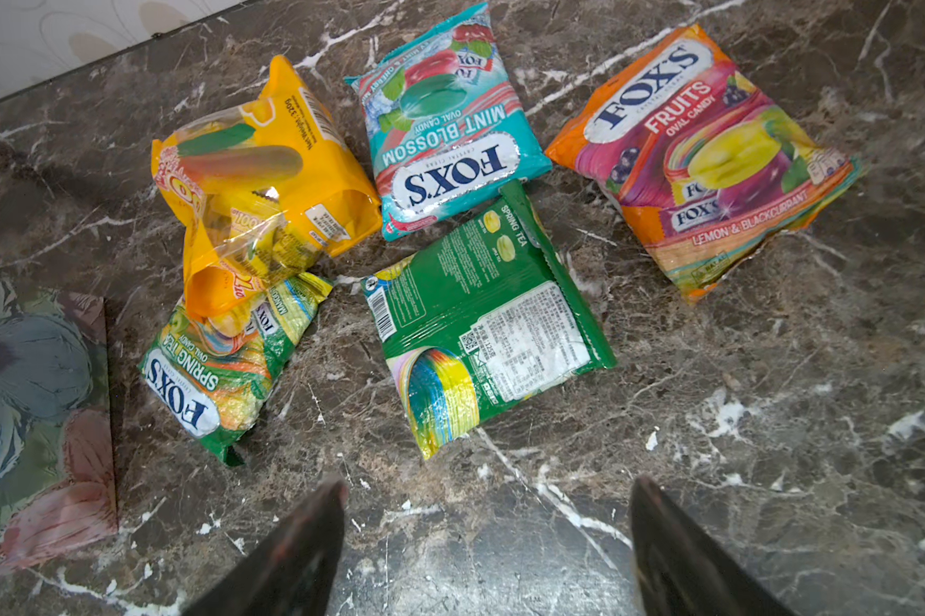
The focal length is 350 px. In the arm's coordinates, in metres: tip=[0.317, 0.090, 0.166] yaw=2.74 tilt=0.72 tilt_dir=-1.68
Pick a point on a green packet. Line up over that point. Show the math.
Green packet: at (484, 320)
Where the gripper would land: (537, 426)
Offset right in the image ≈ -0.029 m
Offset up in the image ≈ 0.066 m
Image right, in the arm's axes = (cos(yaw), sin(yaw)) = (cos(2.74), sin(2.74)) = (-0.920, 0.391)
Image up, in the arm's axes = (-sin(yaw), cos(yaw)) = (-0.391, -0.920)
Move = offset right * image right + offset up * image up = -0.029 * (-0.920, 0.391) + 0.066 * (-0.391, -0.920) = (0.001, -0.072) m
Goal = tip + move = (0.317, 0.090) + (0.001, -0.072) = (0.318, 0.018) m
Length of the move = sqrt(0.001^2 + (-0.072)^2) = 0.072 m
Lined up before the move (within 0.02 m)? 0.072 >= 0.02, so no
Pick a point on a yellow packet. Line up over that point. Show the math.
Yellow packet: at (264, 185)
Where the gripper would land: (537, 426)
Offset right in the image ≈ -0.171 m
Offset up in the image ≈ 0.152 m
Image right, in the arm's axes = (cos(yaw), sin(yaw)) = (cos(2.74), sin(2.74)) = (-0.920, 0.391)
Image up, in the arm's axes = (-sin(yaw), cos(yaw)) = (-0.391, -0.920)
Move = offset right * image right + offset up * image up = -0.171 * (-0.920, 0.391) + 0.152 * (-0.391, -0.920) = (0.098, -0.207) m
Goal = tip + move = (0.317, 0.090) + (0.098, -0.207) = (0.415, -0.117) m
Length of the move = sqrt(0.098^2 + (-0.207)^2) = 0.229 m
Lined up before the move (within 0.02 m)? 0.229 >= 0.02, so no
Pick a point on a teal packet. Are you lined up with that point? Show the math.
Teal packet: at (453, 141)
Where the gripper would land: (537, 426)
Offset right in the image ≈ -0.051 m
Offset up in the image ≈ 0.191 m
Image right, in the arm's axes = (cos(yaw), sin(yaw)) = (cos(2.74), sin(2.74)) = (-0.920, 0.391)
Image up, in the arm's axes = (-sin(yaw), cos(yaw)) = (-0.391, -0.920)
Move = offset right * image right + offset up * image up = -0.051 * (-0.920, 0.391) + 0.191 * (-0.391, -0.920) = (-0.028, -0.196) m
Goal = tip + move = (0.317, 0.090) + (-0.028, -0.196) = (0.289, -0.106) m
Length of the move = sqrt((-0.028)^2 + (-0.196)^2) = 0.198 m
Lined up (within 0.02 m)? 0.198 >= 0.02, so no
